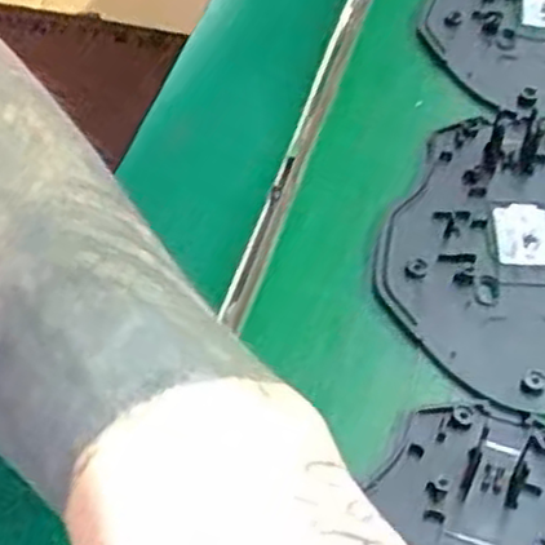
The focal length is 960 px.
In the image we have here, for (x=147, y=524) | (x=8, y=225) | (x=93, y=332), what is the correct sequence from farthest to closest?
(x=8, y=225), (x=93, y=332), (x=147, y=524)

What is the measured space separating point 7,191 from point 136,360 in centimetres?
5.6

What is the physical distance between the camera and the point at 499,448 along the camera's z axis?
0.26 metres

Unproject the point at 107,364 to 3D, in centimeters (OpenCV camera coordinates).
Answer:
(-2.9, 1.6, 16.7)

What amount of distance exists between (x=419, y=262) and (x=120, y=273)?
0.441 ft

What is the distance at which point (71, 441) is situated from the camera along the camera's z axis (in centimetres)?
16.1

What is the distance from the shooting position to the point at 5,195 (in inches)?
7.87

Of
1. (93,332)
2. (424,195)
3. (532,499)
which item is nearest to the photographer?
(93,332)

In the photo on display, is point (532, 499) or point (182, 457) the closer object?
point (182, 457)

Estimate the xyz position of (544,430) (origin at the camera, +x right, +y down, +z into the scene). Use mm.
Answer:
(73, 42, 261)

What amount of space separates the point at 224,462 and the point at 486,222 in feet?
0.57

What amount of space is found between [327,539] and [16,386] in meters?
0.06

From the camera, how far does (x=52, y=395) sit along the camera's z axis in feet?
0.55

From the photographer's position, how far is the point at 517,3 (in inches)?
15.04

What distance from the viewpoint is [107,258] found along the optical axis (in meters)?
0.19

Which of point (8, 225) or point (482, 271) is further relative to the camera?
point (482, 271)

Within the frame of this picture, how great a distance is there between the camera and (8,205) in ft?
0.65

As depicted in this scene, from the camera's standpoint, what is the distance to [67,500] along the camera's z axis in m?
0.16

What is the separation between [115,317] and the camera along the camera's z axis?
174 millimetres

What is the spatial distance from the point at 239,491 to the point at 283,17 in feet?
1.06

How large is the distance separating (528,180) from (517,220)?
0.02 meters

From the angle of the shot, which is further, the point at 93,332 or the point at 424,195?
the point at 424,195

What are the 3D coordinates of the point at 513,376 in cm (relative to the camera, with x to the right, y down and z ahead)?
(6.7, 2.9, 27.2)
